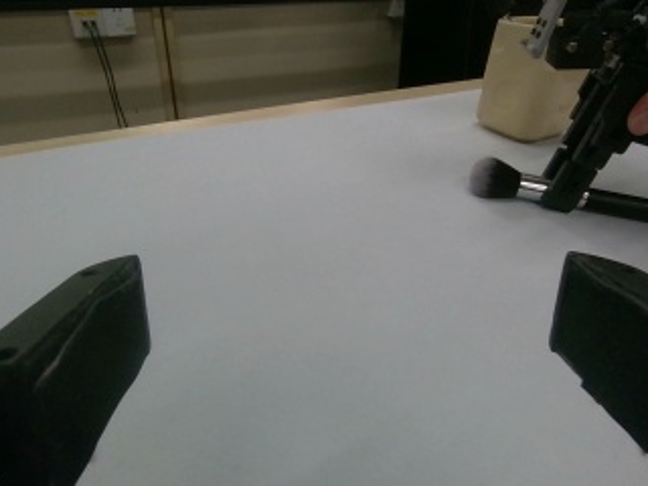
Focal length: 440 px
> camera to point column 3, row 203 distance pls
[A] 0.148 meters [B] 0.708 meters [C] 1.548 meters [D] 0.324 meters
D
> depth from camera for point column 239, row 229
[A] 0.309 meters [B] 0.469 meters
A
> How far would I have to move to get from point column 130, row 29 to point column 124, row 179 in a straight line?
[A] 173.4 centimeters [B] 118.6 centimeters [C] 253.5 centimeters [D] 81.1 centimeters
B
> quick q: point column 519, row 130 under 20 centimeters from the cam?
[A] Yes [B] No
B
